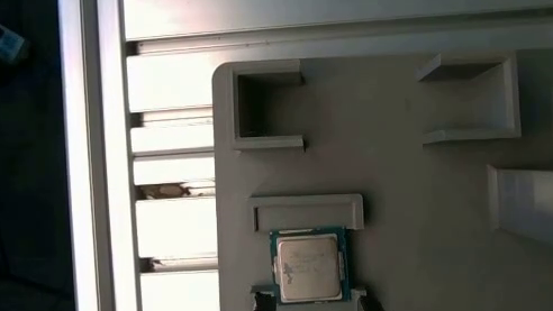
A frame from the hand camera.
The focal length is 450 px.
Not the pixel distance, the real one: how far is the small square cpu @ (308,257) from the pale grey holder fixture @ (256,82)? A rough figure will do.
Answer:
0.09 metres
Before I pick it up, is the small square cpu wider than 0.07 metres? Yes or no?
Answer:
no
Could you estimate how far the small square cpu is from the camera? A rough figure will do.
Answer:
0.22 metres
